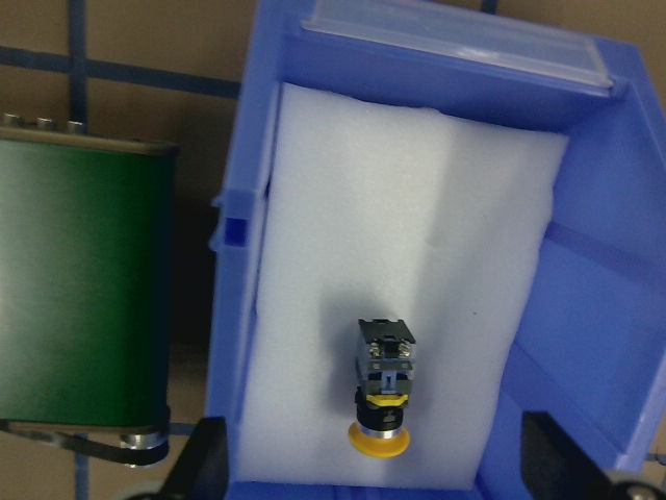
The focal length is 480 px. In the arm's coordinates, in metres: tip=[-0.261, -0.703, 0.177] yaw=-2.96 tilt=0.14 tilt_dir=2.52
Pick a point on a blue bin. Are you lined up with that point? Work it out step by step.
Blue bin: at (586, 364)
Spot straight below the gripper: (331, 294)
Offset right in the image ≈ 0.130 m
Offset up in the image ≈ -0.027 m
Image right, in the arm's axes = (cos(yaw), sin(yaw)) = (cos(-2.96), sin(-2.96)) = (-0.984, -0.181)
Image up, in the arm's axes = (-sin(yaw), cos(yaw)) = (0.181, -0.984)
Move = offset right × image right + offset up × image up = 0.130 × (-0.984, -0.181) + (-0.027) × (0.181, -0.984) = (-0.133, 0.003) m
Goal = tip + move = (-0.261, -0.703) + (-0.133, 0.003) = (-0.394, -0.700) m
Length of the move = √((-0.133)² + 0.003²) = 0.133 m
Lined up (within 0.02 m)? 0.133 ≥ 0.02, so no
